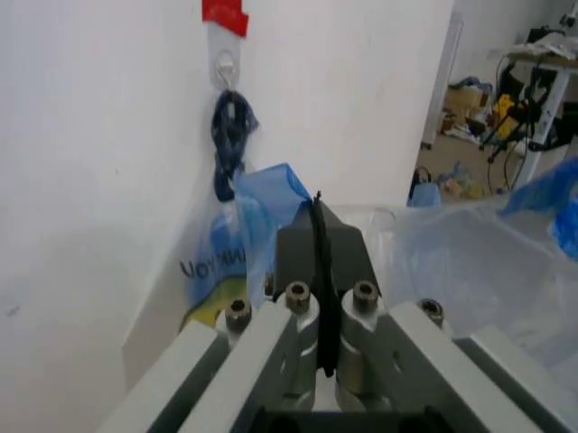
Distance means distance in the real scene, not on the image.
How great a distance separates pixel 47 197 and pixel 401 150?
0.630 metres

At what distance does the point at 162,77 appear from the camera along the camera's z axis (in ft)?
1.068

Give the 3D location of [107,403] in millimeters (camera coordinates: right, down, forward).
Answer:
(-251, 194, 402)

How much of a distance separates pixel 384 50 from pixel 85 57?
1.511 ft

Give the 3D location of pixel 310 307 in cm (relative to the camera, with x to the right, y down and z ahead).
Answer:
(0.7, 2.1, 9.1)

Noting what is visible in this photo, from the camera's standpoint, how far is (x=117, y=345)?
1.270 feet

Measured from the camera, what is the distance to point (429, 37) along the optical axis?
598 mm

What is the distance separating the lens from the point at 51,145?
28.4 centimetres

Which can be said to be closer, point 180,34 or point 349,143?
point 180,34

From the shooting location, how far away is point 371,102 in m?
0.552

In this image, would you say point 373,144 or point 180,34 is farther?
point 373,144

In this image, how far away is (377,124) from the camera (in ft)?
1.910

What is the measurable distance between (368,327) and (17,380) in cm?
42.6

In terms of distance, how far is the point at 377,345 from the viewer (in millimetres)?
80

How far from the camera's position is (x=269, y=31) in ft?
1.267

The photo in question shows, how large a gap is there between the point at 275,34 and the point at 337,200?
0.880ft

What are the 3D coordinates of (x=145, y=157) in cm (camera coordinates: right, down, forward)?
(-16.6, -5.3, 33.9)

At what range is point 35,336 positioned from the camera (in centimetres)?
32.5

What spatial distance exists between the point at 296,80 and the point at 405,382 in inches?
16.03

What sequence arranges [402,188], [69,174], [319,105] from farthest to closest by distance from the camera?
1. [402,188]
2. [319,105]
3. [69,174]

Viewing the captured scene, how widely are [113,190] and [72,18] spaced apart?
13.1 centimetres

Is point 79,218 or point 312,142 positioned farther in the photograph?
point 312,142

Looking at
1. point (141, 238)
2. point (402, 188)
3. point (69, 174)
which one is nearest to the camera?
point (69, 174)
